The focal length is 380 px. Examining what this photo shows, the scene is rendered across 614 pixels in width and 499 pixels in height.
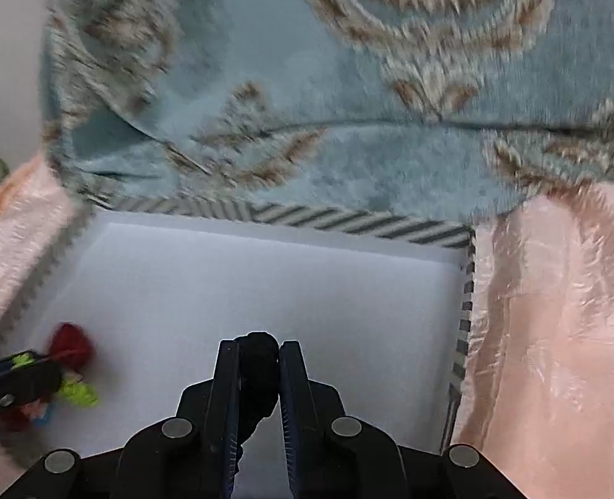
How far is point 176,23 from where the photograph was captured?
11.72 inches

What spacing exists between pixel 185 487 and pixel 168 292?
21.6 cm

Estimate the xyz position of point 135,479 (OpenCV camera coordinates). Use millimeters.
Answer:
(-30, 43, 56)

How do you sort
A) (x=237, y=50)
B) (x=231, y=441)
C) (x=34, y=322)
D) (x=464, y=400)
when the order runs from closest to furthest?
(x=231, y=441)
(x=464, y=400)
(x=34, y=322)
(x=237, y=50)

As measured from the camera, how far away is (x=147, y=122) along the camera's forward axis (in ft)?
1.256

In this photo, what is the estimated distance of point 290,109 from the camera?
31.9cm

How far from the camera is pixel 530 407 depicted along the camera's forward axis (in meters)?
0.152

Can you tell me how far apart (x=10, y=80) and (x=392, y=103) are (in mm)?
609

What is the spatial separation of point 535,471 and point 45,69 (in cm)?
58.7

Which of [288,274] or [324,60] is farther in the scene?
[324,60]

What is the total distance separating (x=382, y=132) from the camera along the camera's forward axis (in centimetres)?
30.0

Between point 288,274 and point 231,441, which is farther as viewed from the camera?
point 288,274

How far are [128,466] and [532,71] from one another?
334mm

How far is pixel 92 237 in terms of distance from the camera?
322mm

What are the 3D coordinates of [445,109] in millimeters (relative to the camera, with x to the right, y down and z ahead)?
(114, -111, 278)

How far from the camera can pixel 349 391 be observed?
0.194m

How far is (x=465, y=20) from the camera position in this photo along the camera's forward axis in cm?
24.0

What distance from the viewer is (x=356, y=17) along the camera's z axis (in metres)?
0.264

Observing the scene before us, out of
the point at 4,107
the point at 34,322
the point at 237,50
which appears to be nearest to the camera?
the point at 34,322

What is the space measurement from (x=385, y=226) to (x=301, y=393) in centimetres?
15.7

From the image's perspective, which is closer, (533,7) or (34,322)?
(533,7)

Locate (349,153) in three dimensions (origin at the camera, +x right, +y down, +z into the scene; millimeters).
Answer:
(36, -77, 303)

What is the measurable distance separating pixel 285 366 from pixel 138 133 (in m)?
0.388
